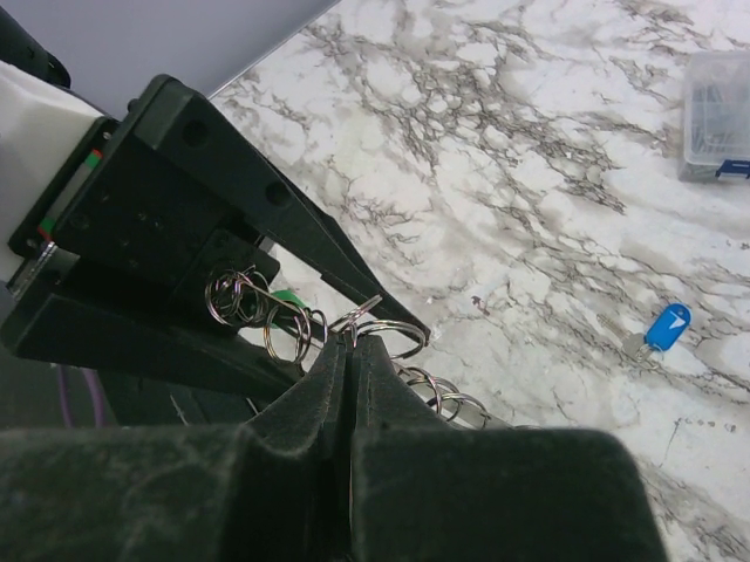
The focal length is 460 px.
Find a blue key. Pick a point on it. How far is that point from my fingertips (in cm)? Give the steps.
Where the fingertips would meet: pixel (360, 344), depth ≈ 14.9 cm
Blue key: pixel (673, 321), depth ≈ 39.4 cm
Forward = object depth − fingertip depth = 39.4 − 14.9 = 24.5 cm
Right of the fingertips ≈ 26.1 cm
Down from the fingertips ≈ 1.3 cm
Total distance = √(forward² + right² + down²) = √(24.5² + 26.1² + 1.3²) = 35.8 cm
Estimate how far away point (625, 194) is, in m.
0.461
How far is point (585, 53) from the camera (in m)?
0.551
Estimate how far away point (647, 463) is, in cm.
36.0
